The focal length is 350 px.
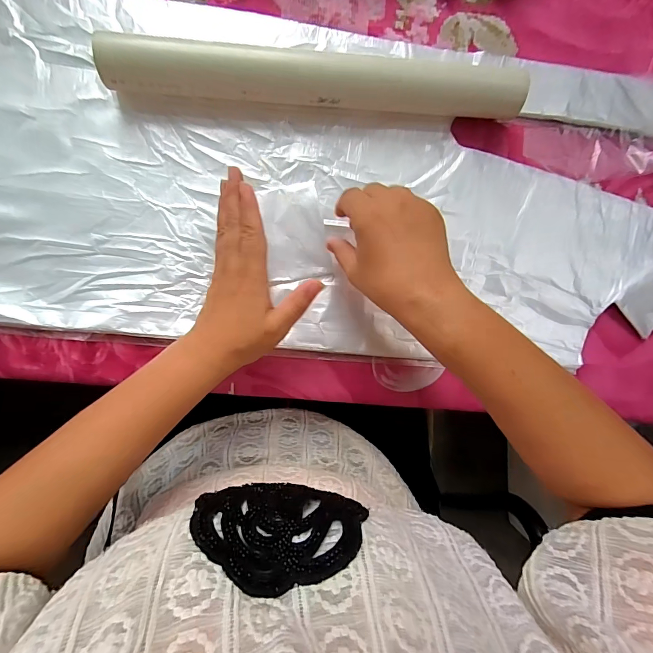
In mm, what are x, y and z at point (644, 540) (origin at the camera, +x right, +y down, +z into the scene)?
(174, 117, 194)

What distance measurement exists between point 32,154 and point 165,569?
0.334 m

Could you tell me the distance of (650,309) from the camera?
366mm

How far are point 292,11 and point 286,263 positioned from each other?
0.748 ft

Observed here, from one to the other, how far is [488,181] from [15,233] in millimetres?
429

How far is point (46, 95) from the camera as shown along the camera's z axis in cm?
29.9

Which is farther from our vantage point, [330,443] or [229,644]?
[330,443]

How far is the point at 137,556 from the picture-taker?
0.592 ft

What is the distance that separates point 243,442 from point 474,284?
0.906ft

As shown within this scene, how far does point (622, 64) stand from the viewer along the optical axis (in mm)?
360

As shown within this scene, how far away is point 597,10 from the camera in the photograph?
13.99 inches

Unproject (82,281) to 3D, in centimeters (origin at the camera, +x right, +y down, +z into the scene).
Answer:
(-21.5, -3.9, 31.2)

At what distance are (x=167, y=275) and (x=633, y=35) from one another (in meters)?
0.520

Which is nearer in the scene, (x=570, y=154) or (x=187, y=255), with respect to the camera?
(x=187, y=255)

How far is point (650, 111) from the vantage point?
346 mm

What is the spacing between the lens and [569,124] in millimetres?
353

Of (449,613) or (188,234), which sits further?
(188,234)

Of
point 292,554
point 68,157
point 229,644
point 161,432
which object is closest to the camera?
point 229,644

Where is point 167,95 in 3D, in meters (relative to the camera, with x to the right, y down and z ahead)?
(-0.134, -0.195, 0.299)

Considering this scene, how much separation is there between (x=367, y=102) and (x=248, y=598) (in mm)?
379

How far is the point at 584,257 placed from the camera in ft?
1.175

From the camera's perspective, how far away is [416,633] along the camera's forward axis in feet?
0.536

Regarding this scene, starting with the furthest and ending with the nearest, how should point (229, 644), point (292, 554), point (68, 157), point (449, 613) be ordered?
1. point (68, 157)
2. point (292, 554)
3. point (449, 613)
4. point (229, 644)
